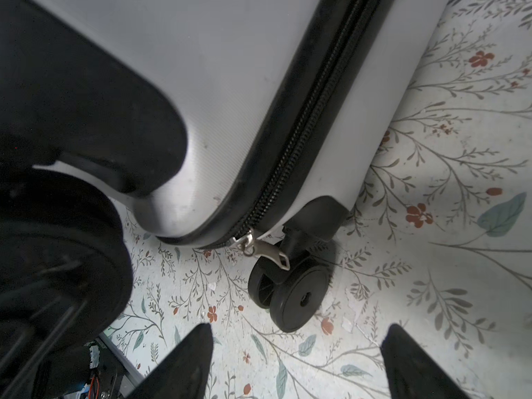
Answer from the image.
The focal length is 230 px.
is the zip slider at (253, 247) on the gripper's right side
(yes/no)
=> No.
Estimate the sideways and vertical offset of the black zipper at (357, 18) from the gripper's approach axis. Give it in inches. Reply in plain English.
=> The in-plane displacement from the gripper axis to the black zipper at (357, 18) amounts to 1.2 in right and 4.4 in up.
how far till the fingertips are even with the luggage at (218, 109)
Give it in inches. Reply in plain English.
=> The axial distance from the jaws to the luggage at (218, 109) is 1.2 in.
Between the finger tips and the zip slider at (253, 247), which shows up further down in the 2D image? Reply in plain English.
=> The finger tips are further down in the 2D image.
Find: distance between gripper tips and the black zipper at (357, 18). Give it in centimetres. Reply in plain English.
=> Measured at the fingertips, my distance to the black zipper at (357, 18) is 13.8 cm.
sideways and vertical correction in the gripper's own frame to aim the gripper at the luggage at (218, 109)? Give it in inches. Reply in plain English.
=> To line the gripper up with the luggage at (218, 109) in its own frame, it should move 1.1 in left and 3.1 in up.
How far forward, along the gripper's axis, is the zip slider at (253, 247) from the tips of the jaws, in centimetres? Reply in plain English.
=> Looking down the gripper's axis, the fingertips are behind the zip slider at (253, 247) by 3.5 cm.
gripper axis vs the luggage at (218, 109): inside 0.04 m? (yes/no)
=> No.
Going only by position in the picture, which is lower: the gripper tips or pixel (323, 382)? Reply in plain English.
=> In the picture, pixel (323, 382) appears lower than the gripper tips.
